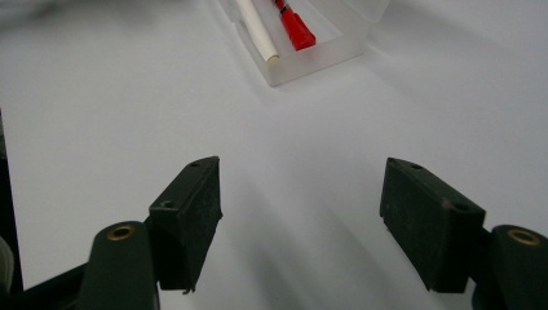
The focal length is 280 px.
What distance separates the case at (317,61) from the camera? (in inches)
6.9 inches

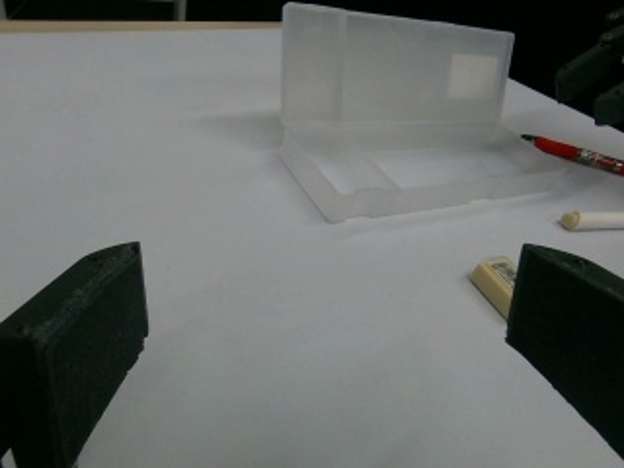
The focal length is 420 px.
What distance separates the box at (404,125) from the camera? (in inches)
12.7 inches

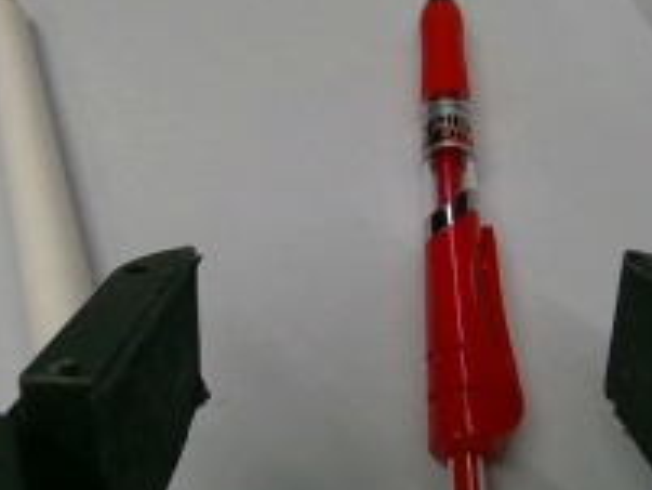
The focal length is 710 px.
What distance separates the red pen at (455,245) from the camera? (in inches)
5.3 inches

